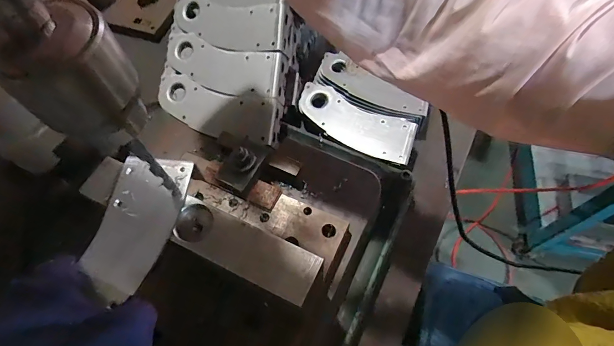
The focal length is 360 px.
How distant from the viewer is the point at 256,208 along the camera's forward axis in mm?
395

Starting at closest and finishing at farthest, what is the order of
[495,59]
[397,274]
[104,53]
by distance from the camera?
[104,53], [495,59], [397,274]

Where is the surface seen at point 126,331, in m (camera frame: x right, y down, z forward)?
(-0.122, 0.107, 0.243)

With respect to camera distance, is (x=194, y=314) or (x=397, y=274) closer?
(x=194, y=314)

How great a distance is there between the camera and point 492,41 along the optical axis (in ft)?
0.65

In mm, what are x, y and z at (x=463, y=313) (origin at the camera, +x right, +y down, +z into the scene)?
(236, 212, 540)

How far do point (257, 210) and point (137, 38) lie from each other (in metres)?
0.50

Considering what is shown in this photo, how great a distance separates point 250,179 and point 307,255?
0.493 ft

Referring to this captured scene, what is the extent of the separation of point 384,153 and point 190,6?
0.34 metres

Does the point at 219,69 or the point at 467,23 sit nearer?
the point at 467,23

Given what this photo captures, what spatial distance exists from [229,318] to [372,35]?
310 millimetres

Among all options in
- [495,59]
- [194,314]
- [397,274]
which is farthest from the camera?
[397,274]

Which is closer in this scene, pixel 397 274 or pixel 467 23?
pixel 467 23

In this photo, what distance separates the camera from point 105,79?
178mm

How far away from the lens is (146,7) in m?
0.67

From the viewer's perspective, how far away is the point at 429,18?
0.714ft

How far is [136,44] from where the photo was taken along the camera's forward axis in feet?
2.27

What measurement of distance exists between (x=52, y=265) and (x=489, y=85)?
0.32m

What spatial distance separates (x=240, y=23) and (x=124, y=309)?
1.226ft

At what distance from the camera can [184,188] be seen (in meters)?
0.30

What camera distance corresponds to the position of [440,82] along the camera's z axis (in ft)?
0.76

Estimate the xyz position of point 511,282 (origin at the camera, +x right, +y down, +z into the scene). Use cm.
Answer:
(66.0, 35.3, 115.6)

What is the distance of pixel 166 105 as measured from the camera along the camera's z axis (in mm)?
492
